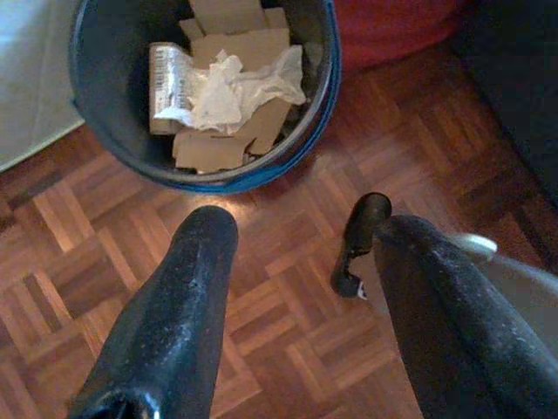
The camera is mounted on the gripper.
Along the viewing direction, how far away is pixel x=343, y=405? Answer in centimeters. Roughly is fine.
roughly 65 centimeters

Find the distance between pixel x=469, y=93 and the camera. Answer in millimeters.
roughly 655 millimeters

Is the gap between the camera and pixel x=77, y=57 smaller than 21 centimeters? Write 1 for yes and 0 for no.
0

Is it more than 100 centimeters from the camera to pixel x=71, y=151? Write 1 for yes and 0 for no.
0

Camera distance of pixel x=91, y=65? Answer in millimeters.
roughly 405 millimeters

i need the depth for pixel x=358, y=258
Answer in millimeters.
roughly 596 millimeters

